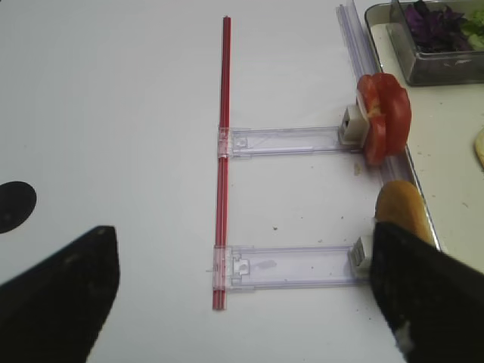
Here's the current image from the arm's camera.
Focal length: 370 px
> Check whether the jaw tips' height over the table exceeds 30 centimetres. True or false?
False
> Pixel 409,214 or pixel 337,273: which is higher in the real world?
Pixel 409,214
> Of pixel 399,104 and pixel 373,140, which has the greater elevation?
Pixel 399,104
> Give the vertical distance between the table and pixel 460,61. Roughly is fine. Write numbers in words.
Four centimetres
